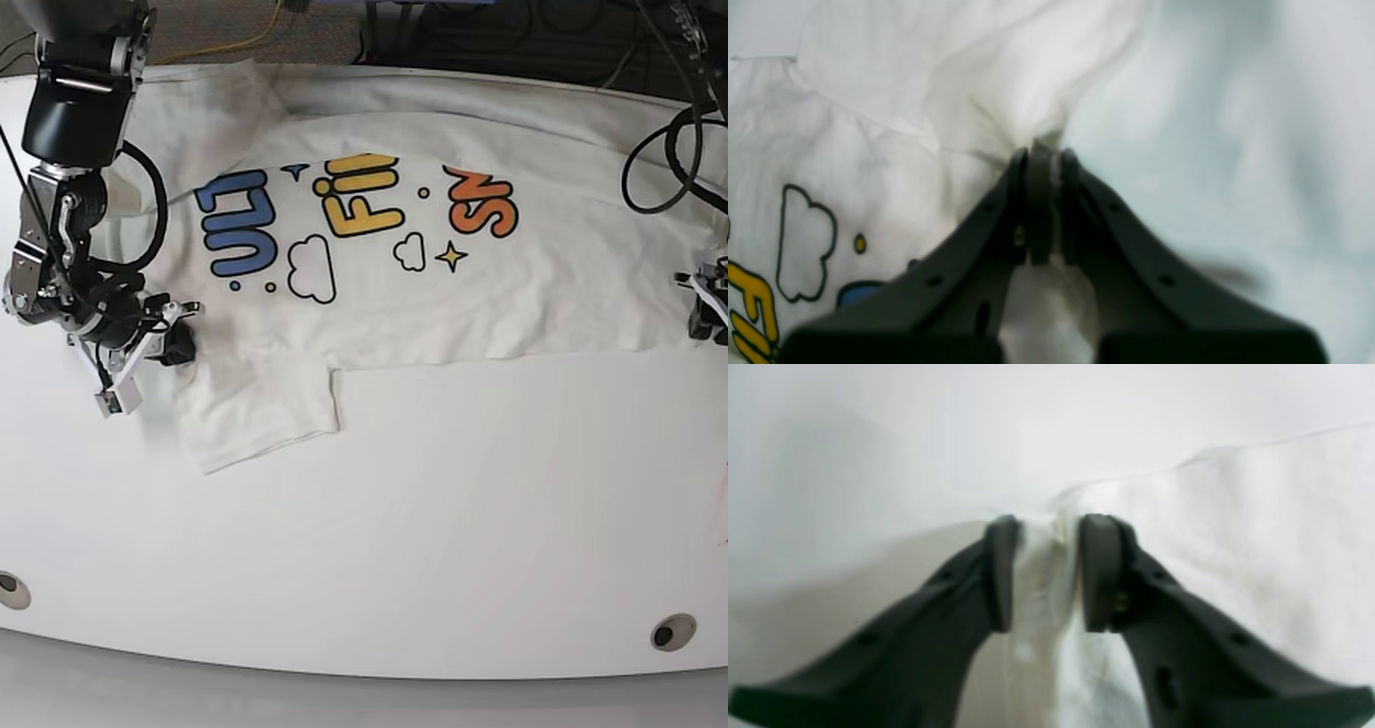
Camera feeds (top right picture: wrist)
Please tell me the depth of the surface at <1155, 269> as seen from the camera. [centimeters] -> 6 cm.
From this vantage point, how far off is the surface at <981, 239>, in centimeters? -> 7 cm.
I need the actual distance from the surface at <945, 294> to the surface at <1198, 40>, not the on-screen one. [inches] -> 5 in.
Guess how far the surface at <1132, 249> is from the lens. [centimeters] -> 7 cm.
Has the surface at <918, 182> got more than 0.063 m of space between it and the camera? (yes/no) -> Yes.
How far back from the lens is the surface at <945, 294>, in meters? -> 0.06 m.
